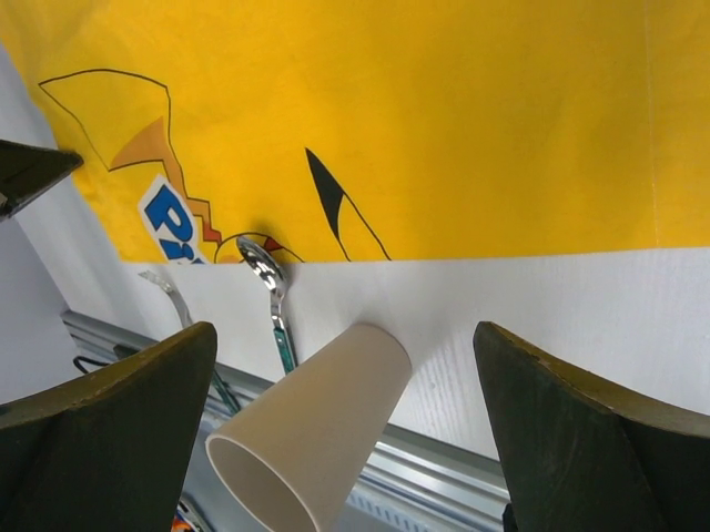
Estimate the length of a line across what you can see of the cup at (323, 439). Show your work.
Physical size: about 13.9 cm
Opposite edges: (242, 504), (410, 371)
Apparent size = sqrt((410 - 242)^2 + (504 - 371)^2) = 214 px
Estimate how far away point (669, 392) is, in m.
0.212
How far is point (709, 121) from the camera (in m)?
0.151
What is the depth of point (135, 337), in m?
0.618
